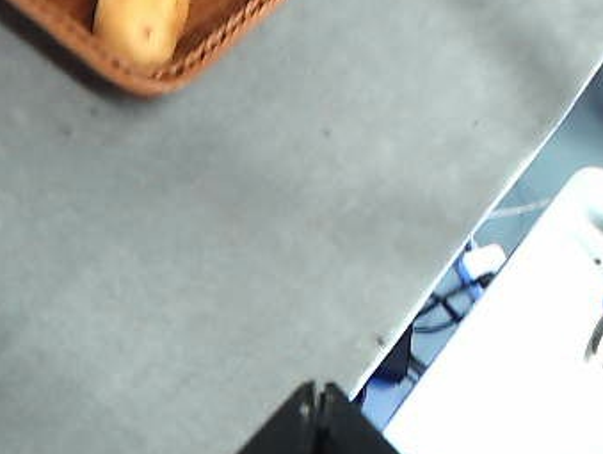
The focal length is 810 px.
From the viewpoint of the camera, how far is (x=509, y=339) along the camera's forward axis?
1.813ft

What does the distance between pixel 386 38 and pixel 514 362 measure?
0.916 feet

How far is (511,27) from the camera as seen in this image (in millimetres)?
696

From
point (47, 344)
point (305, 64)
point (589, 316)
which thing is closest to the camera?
point (47, 344)

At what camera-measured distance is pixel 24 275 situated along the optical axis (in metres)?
0.493

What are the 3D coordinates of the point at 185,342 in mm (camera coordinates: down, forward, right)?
(71, 497, -71)

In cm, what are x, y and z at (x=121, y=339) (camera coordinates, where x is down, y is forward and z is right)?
(6.8, 48.9, -10.8)

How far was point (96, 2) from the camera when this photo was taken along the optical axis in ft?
1.911

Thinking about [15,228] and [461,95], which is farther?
[461,95]

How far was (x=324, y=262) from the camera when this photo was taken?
547mm

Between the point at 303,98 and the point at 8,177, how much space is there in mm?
217

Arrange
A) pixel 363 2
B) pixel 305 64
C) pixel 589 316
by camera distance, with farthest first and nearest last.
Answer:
pixel 363 2 > pixel 305 64 > pixel 589 316

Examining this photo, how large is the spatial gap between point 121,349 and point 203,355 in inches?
1.93

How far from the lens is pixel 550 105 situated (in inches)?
26.16

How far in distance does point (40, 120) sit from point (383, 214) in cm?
24.3

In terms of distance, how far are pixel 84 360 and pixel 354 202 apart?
0.216 m

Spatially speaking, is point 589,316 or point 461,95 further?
point 461,95

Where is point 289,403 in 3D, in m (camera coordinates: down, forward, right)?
(0.027, 0.123, -0.002)

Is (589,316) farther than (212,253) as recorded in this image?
Yes

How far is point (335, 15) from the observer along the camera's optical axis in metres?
0.654

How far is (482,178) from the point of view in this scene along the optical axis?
0.613 m

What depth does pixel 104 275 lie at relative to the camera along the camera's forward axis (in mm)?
505

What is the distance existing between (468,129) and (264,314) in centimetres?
23.4
